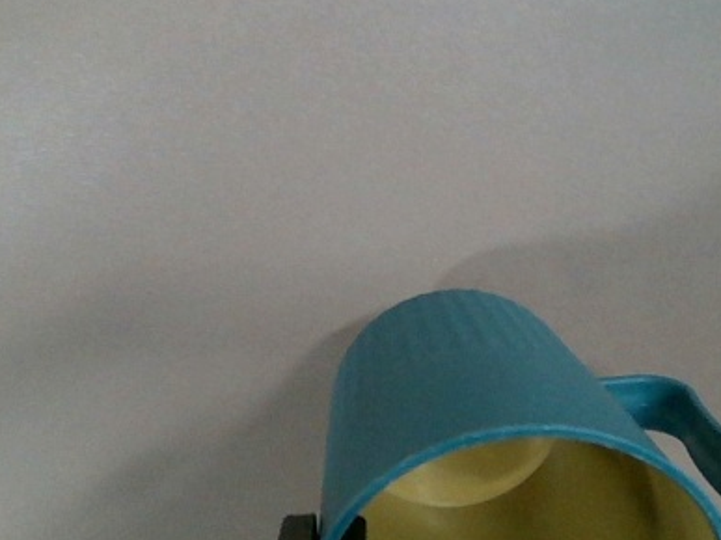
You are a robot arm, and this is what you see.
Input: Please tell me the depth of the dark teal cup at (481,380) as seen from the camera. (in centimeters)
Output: From where the picture was taken, the dark teal cup at (481,380) is about 14.8 centimeters away.
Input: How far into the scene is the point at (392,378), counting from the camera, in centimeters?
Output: Along the camera's viewing axis, the point at (392,378) is 16.7 centimeters out.
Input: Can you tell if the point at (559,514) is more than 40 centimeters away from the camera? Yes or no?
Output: no
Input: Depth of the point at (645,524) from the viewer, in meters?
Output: The estimated depth of the point at (645,524) from the camera is 0.168 meters.
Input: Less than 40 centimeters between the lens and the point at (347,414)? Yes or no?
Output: yes
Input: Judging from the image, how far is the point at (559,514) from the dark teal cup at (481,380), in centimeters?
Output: The distance separating the point at (559,514) and the dark teal cup at (481,380) is roughly 7.9 centimeters.
